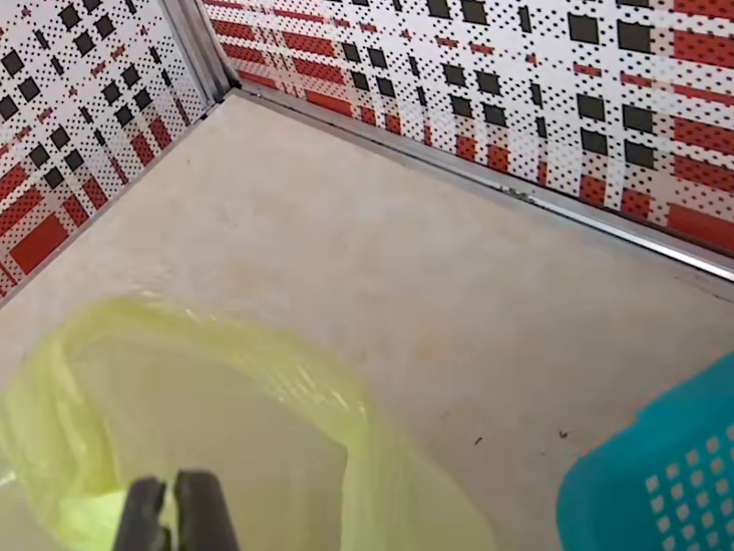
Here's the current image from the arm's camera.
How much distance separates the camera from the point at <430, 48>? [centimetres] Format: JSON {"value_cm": 59.1}
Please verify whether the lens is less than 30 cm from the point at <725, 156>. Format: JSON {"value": false}
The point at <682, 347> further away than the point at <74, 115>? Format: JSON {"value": false}
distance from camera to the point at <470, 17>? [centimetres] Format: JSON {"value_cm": 54.1}
